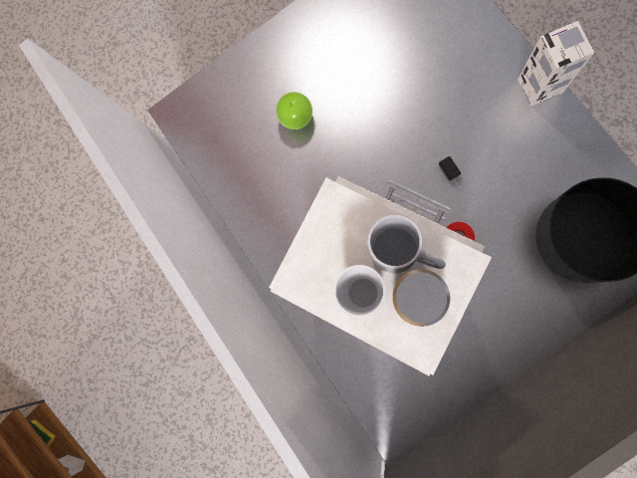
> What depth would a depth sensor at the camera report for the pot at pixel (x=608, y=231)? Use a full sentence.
The estimated depth of the pot at pixel (x=608, y=231) from the camera is 110.0 centimeters.
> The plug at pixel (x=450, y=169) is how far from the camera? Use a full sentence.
In this image, the depth of the plug at pixel (x=450, y=169) is roughly 114.7 centimeters.
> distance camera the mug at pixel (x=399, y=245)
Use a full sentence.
The mug at pixel (x=399, y=245) sits 73.5 centimeters from the camera.
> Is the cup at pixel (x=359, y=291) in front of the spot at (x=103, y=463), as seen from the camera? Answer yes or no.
Yes.
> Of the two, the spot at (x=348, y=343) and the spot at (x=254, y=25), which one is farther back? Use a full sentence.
Between the spot at (x=254, y=25) and the spot at (x=348, y=343), the one that lies farther from the camera is the spot at (x=254, y=25).
